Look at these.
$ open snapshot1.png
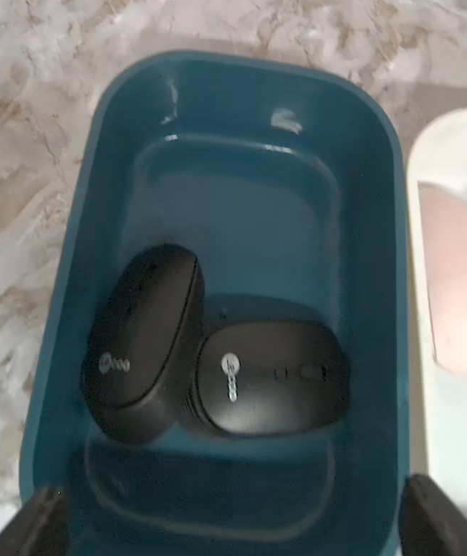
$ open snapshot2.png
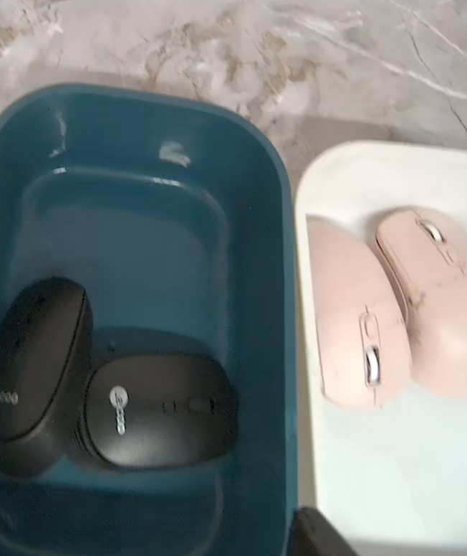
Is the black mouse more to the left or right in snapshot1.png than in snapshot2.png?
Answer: right
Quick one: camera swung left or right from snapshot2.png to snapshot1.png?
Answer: left
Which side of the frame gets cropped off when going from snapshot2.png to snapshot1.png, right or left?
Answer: right
